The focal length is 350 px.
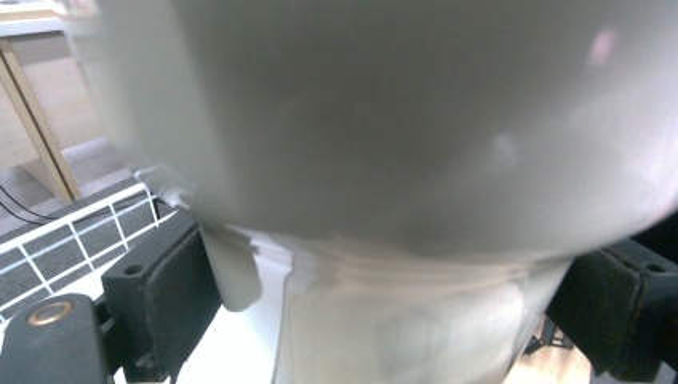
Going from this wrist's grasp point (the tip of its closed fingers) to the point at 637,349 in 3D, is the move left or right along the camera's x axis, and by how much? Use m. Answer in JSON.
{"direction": "right", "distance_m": 0.047}

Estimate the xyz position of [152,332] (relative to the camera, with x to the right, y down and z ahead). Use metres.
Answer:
(-0.035, 0.026, 0.065)

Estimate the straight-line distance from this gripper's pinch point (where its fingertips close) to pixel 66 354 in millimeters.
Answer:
82

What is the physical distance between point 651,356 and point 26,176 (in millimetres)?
1840

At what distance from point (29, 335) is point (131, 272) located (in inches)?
0.64

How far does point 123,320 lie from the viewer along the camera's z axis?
0.211 feet

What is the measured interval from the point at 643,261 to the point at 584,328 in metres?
0.019

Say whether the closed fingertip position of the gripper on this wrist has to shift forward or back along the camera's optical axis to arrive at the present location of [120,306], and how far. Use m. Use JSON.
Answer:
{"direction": "back", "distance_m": 0.050}

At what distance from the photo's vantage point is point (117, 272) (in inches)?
2.51

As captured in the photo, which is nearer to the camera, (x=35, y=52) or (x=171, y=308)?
(x=171, y=308)

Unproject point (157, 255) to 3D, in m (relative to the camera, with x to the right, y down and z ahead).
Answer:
(-0.036, 0.012, 0.069)

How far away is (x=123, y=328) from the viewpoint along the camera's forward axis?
0.064 metres

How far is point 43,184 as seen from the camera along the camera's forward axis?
1.397 meters

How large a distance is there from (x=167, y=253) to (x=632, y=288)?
8.9 centimetres

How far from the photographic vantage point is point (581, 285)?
0.074 meters

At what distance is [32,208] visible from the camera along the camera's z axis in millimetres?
1334

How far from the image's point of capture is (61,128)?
4.243ft

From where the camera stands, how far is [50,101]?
4.049 ft

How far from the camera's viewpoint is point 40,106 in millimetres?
1214

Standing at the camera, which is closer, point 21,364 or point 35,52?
point 21,364

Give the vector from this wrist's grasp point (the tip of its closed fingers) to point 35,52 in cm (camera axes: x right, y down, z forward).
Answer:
(-102.4, -47.7, 104.0)

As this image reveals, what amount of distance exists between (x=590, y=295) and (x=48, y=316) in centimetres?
10.2

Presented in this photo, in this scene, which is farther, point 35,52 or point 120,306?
point 35,52

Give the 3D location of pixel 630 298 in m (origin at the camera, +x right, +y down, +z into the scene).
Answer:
(0.054, 0.020, 0.064)
